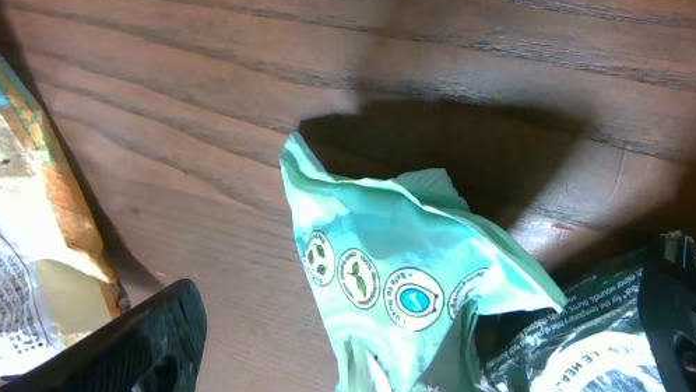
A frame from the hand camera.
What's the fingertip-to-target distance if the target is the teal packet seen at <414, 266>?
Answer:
9 mm
